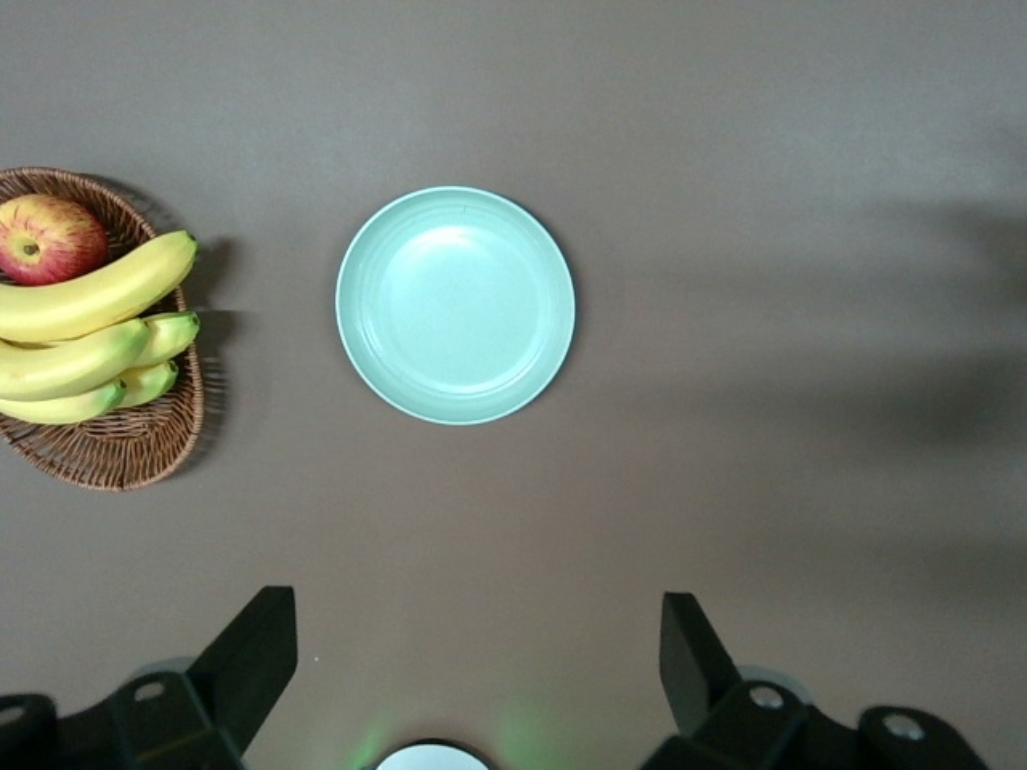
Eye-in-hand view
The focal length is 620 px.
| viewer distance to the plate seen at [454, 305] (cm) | 53.2 |
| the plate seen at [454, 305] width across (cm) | 19.8 |
